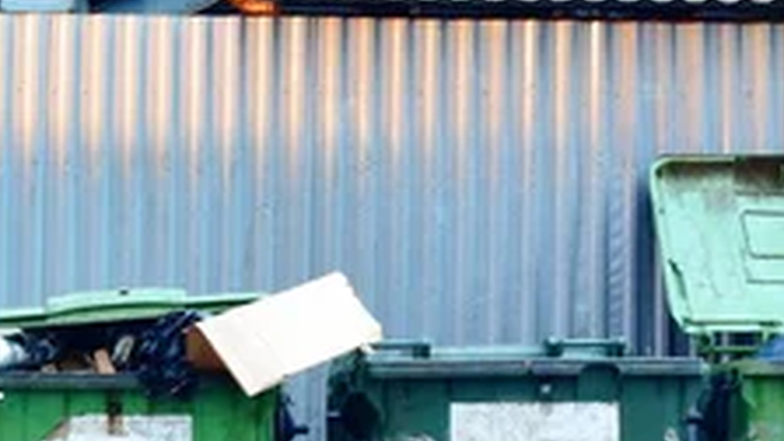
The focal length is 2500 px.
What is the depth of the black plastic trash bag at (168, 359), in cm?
870.3
